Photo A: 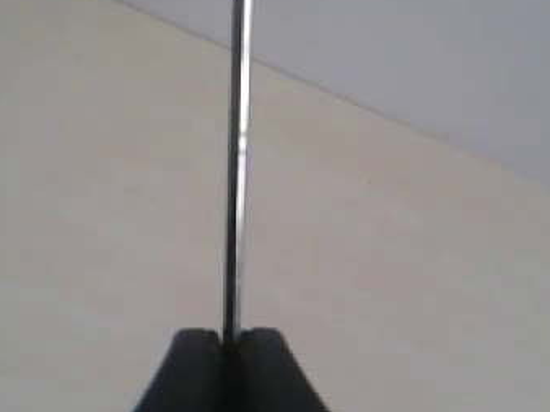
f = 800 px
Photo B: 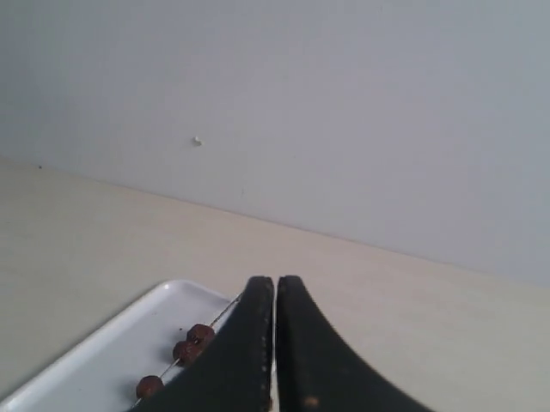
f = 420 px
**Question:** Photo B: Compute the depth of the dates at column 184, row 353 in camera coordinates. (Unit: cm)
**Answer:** 43.9 centimetres

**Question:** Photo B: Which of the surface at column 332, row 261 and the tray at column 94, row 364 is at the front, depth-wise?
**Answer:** the tray at column 94, row 364

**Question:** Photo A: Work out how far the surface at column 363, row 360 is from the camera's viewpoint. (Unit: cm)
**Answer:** 35.9 centimetres

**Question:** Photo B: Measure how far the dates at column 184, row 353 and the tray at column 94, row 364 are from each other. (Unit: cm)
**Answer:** 9.3 centimetres

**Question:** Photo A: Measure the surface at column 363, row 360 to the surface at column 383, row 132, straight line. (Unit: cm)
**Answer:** 12.5 centimetres

